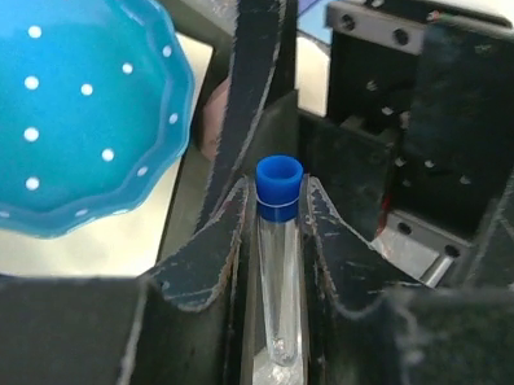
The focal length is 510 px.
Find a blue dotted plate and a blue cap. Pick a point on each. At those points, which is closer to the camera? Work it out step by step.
Blue dotted plate: at (29, 81), depth ≈ 30.3 cm
Blue cap: at (280, 174), depth ≈ 14.0 cm
Compare the depths: 14.0 < 30.3
Answer: blue cap
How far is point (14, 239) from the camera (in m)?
0.28
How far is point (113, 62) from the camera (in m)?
0.34
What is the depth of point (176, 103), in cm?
34.6
